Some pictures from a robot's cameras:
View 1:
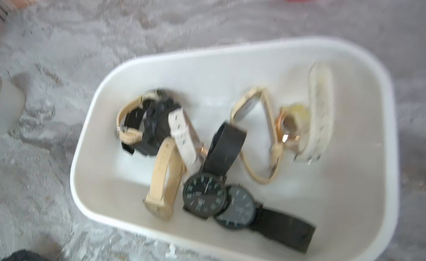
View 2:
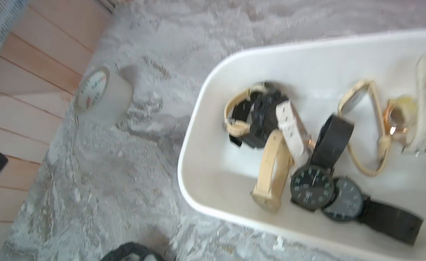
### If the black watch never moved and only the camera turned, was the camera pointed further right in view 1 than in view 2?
yes

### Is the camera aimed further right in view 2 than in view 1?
no

